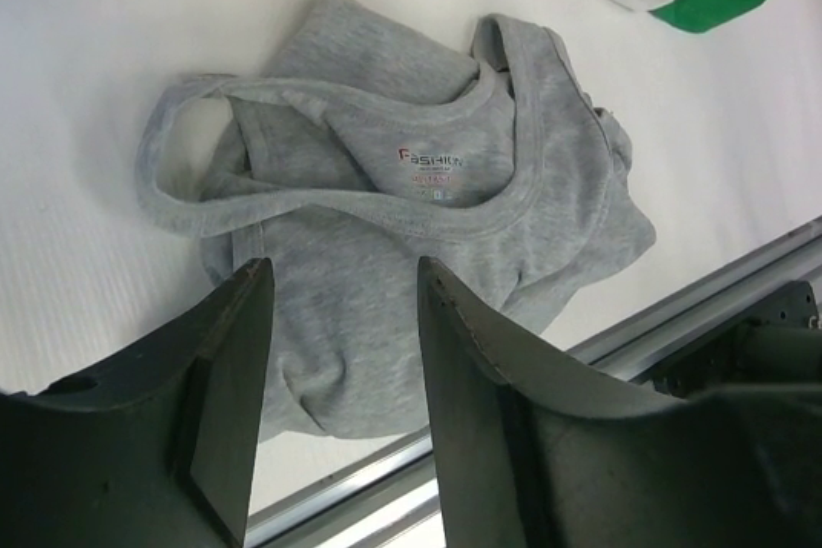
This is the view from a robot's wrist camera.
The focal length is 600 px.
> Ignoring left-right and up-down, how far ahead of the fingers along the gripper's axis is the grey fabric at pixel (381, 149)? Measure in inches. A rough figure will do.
about 4 in
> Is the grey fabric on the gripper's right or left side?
right
